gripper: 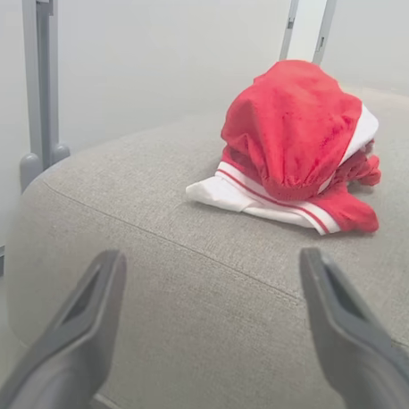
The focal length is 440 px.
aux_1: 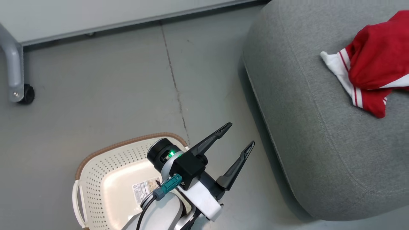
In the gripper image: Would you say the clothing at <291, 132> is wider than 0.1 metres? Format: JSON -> {"estimate": true}
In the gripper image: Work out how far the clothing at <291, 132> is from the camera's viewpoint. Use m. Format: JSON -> {"estimate_m": 0.403}
